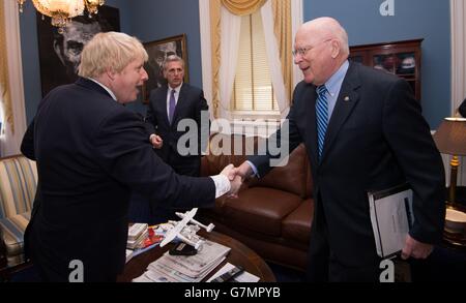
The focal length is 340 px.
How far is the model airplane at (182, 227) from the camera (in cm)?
210.9
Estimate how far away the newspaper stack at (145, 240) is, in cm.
220.9
